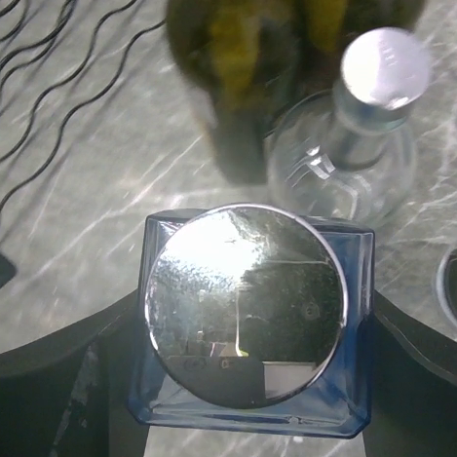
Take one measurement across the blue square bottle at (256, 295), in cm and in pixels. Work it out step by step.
True size ≈ 5.4 cm
Opposite edges: (247, 431), (262, 206)
Size in pixels = √((262 - 247)² + (431 - 206)²) = 225 px
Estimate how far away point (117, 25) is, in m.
0.42
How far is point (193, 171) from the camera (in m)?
0.40
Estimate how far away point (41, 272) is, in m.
0.38
